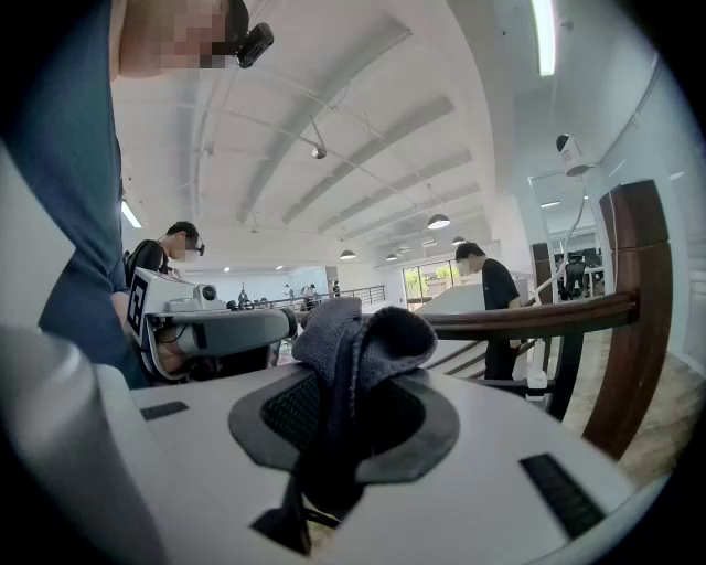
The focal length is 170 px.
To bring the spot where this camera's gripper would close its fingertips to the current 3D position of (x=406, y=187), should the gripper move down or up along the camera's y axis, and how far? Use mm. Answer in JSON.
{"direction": "up", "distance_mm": 2468}

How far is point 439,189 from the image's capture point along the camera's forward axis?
4109 millimetres

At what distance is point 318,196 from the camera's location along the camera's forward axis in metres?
4.044

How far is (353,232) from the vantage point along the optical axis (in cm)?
640.9

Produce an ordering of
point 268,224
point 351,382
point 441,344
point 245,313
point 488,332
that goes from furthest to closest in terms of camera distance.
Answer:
point 268,224, point 441,344, point 488,332, point 245,313, point 351,382

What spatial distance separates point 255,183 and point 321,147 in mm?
2354

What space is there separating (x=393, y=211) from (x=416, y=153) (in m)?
2.436

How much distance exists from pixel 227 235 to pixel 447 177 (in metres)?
6.545

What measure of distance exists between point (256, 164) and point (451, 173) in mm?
4504

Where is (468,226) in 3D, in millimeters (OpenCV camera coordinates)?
(4478, -2052, 5563)

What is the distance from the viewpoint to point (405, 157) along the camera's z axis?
306.6 centimetres

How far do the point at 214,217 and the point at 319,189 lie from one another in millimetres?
3267

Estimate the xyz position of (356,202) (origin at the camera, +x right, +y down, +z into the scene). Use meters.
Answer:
(0.126, -2.384, 4.880)

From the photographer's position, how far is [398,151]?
2.913 metres

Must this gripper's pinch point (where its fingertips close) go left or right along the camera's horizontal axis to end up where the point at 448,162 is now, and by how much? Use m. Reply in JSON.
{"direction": "right", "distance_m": 2.230}

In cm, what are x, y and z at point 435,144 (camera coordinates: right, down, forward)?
(167.2, -275.5, 262.9)

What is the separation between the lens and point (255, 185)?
10.859ft

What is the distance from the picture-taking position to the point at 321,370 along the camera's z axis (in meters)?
0.088

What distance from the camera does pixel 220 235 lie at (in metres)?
4.319

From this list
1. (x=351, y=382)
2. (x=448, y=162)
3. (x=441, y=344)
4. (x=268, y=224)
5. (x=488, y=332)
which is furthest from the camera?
(x=268, y=224)

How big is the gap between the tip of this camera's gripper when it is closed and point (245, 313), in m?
0.075

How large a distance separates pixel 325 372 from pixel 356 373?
0.059 feet

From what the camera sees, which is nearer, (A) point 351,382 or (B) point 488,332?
(A) point 351,382

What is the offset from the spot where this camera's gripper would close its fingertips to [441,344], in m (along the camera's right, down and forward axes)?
(1.090, 0.742, 1.710)

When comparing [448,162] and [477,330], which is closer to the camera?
[477,330]

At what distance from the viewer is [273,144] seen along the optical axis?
2.340 m
